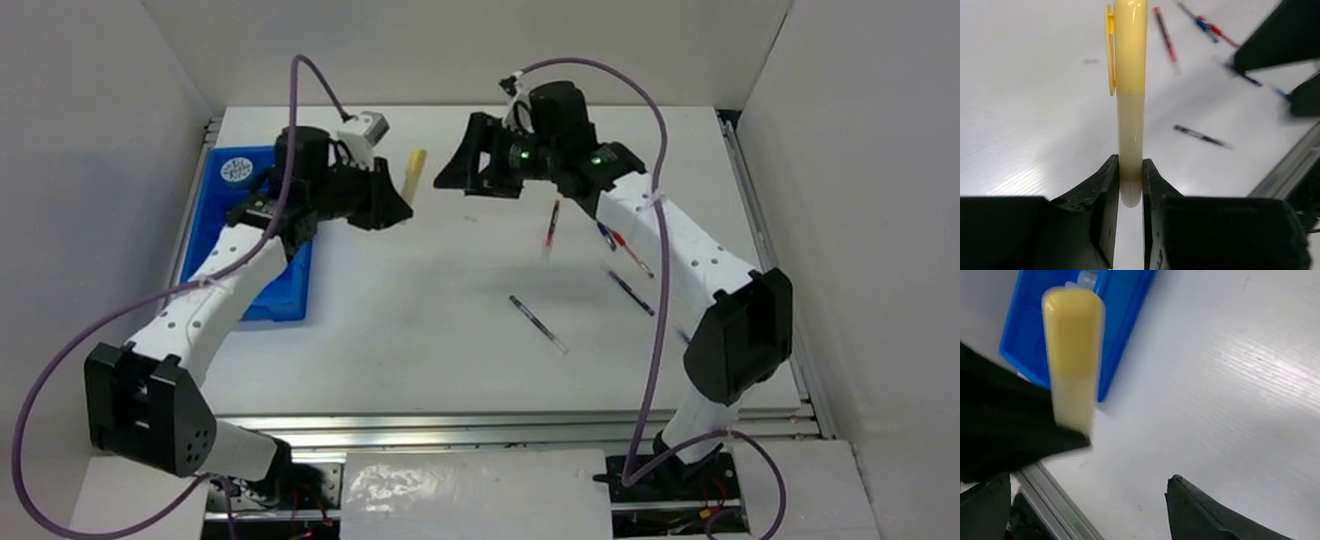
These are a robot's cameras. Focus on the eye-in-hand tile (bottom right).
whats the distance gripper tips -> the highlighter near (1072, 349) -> 0.057 meters
